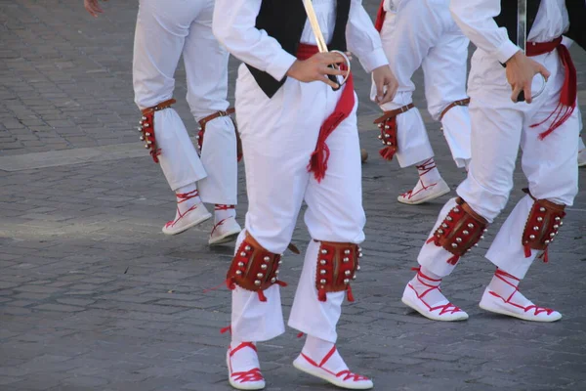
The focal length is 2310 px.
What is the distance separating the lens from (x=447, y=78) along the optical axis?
14445 mm

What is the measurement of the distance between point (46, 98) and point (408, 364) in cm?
1201

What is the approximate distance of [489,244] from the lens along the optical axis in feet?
41.9

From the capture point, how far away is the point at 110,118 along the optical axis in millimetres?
19484

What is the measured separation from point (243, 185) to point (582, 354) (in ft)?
21.3

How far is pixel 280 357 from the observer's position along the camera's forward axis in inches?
368

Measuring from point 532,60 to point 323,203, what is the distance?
4.25 feet

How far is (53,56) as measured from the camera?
78.9 feet

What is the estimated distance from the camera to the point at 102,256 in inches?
486

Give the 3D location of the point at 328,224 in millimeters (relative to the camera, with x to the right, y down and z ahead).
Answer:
(130, 105, 8445)

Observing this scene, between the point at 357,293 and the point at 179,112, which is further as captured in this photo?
the point at 179,112

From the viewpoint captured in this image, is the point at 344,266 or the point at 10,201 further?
the point at 10,201

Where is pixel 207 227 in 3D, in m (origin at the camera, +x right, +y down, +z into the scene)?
(-0.51, 0.19, 13.81)

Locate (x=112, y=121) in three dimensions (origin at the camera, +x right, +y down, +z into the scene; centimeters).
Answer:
(-150, -62, 1928)

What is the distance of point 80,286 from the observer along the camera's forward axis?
11.3 metres

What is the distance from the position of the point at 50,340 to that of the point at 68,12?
18820 mm

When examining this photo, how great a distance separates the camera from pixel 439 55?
47.6 ft

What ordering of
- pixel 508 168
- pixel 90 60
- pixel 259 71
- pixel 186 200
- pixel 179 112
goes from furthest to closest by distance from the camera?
pixel 90 60
pixel 179 112
pixel 186 200
pixel 508 168
pixel 259 71

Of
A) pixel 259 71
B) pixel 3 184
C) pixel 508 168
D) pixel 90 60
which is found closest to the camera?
pixel 259 71

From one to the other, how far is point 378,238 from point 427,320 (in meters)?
2.79

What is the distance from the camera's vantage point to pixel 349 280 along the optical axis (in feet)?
28.0

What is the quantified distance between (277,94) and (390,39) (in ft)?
20.5

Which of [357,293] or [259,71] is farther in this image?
[357,293]
